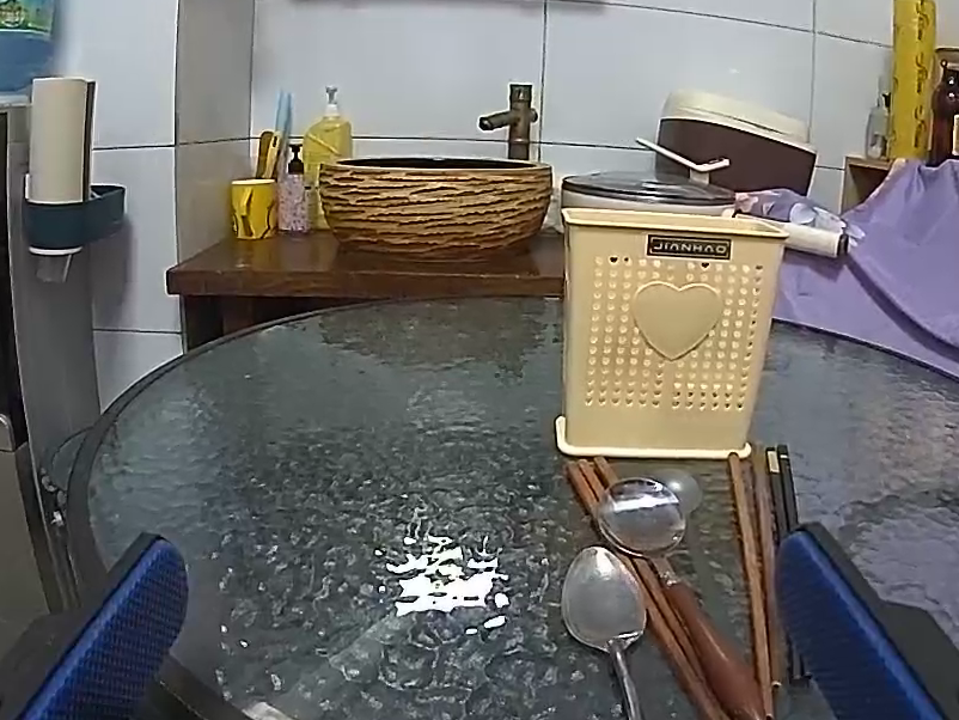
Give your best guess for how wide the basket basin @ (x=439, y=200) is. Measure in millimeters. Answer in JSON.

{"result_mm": 148}

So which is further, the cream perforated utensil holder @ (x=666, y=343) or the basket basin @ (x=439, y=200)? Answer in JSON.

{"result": "basket basin"}

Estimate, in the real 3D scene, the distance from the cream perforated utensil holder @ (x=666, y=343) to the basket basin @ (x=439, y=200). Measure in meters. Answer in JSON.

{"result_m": 0.656}

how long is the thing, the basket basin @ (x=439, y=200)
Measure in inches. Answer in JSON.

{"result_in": 14.3}

